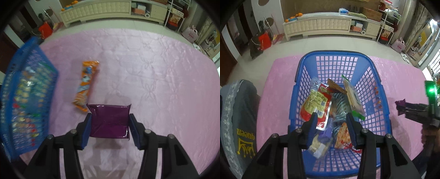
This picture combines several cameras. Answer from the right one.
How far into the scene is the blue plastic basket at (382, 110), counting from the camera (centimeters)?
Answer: 13.9 cm
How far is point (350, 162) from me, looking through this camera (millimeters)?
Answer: 136 mm
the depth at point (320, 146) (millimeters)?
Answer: 148 mm
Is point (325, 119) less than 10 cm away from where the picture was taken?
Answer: No
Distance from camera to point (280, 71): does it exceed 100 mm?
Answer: Yes
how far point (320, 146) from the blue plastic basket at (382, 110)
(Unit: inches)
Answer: 5.6 in
